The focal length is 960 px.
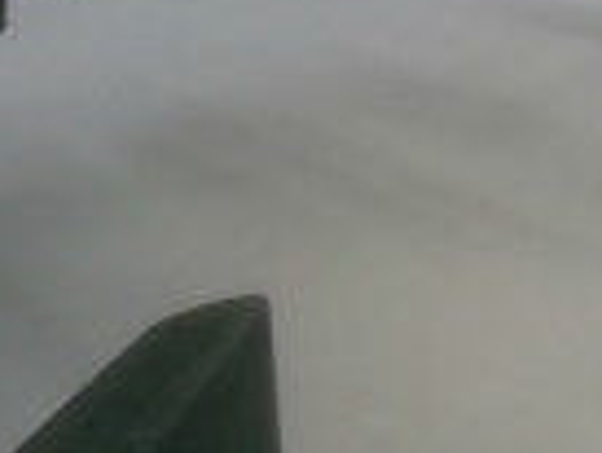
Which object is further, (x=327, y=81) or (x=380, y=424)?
(x=327, y=81)

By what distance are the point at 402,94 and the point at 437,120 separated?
0.086ft

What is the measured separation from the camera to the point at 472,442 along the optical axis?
210 millimetres

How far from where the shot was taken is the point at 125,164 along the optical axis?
1.182 ft

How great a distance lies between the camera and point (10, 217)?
352 mm

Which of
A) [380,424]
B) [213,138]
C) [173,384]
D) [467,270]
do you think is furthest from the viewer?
[213,138]

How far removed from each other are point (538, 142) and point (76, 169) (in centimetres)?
16.7

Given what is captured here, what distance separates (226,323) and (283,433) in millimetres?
143

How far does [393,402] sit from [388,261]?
55 mm

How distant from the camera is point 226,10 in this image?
449 mm

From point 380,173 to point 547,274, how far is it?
7.9 cm

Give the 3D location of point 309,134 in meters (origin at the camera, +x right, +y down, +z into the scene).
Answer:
(0.005, -0.032, 0.342)

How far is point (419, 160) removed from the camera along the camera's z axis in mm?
309

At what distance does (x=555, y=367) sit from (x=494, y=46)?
171 millimetres

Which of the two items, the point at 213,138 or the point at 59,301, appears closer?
the point at 59,301

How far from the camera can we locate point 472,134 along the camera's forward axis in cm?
31.3

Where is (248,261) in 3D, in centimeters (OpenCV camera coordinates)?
(-1.4, 1.1, 29.2)

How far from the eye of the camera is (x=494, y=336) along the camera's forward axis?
234mm

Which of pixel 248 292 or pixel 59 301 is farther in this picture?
pixel 59 301

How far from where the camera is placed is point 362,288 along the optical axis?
266 millimetres

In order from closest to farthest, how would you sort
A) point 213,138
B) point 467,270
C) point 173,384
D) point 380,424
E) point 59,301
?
point 173,384 < point 380,424 < point 467,270 < point 59,301 < point 213,138

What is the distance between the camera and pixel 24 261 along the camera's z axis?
12.86 inches

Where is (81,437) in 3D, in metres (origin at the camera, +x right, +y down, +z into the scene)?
(-0.016, 0.016, 0.078)
